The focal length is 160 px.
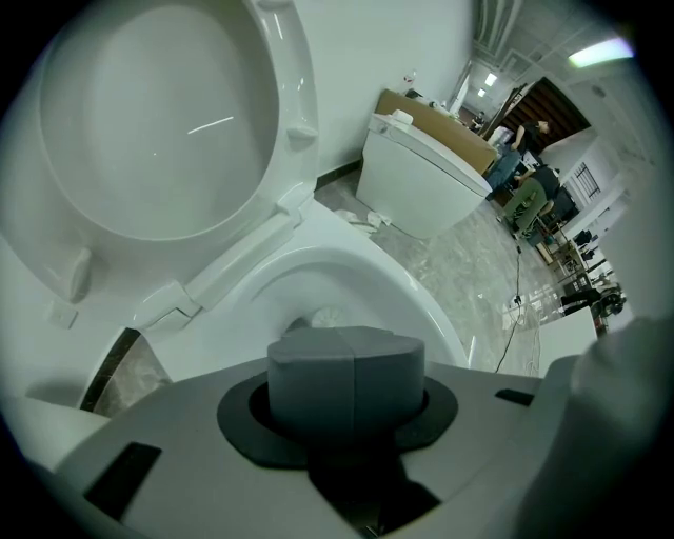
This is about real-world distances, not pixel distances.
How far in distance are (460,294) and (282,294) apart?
3.191 feet

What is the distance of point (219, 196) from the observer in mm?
174

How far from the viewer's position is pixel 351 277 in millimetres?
325

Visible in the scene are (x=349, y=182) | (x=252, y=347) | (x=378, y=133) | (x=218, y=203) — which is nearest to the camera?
(x=218, y=203)

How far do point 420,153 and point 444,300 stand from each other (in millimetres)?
735

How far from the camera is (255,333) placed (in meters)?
0.290

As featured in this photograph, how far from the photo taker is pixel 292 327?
0.415 metres

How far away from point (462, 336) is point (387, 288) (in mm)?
763

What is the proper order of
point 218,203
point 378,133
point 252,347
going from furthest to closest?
1. point 378,133
2. point 252,347
3. point 218,203

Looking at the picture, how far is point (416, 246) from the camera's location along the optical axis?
2.908 feet

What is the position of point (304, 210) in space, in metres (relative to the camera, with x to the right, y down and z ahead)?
(-0.052, -0.107, 0.258)

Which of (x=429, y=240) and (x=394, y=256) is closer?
(x=394, y=256)

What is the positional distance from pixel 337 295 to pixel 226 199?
29.3 cm

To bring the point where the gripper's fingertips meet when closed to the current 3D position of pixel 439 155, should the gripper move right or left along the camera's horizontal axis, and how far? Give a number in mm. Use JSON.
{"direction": "right", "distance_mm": 430}

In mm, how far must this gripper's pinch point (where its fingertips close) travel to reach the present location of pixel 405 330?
225

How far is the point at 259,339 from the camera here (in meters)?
0.305

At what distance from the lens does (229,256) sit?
184 mm

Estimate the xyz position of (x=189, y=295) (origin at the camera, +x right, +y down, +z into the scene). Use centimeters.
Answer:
(-17.2, 2.7, 14.8)

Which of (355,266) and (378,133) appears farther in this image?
(378,133)

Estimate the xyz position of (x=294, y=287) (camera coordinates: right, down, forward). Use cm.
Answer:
(-9.3, 3.5, 35.5)

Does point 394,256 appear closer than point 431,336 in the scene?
No

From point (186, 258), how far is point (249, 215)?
0.089m

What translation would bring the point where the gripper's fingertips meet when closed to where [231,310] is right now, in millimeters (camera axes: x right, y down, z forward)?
(-150, -3, 82)

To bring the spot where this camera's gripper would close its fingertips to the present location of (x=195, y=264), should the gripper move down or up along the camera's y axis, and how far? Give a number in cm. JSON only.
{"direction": "up", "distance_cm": 6.3}

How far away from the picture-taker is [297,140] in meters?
0.177

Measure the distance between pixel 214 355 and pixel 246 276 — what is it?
11.6 centimetres

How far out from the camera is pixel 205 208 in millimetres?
167
